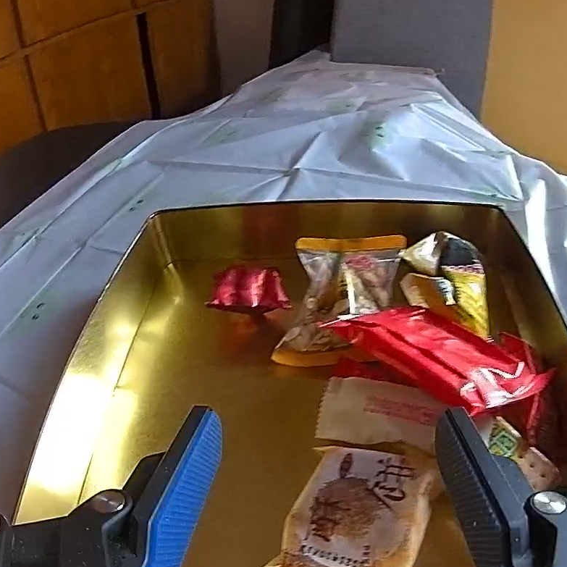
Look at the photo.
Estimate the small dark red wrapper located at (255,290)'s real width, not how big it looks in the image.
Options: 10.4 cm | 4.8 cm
4.8 cm
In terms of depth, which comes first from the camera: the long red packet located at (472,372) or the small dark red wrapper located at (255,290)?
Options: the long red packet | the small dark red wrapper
the long red packet
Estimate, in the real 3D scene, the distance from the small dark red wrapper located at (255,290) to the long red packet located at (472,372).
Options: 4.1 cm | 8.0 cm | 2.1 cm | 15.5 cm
15.5 cm
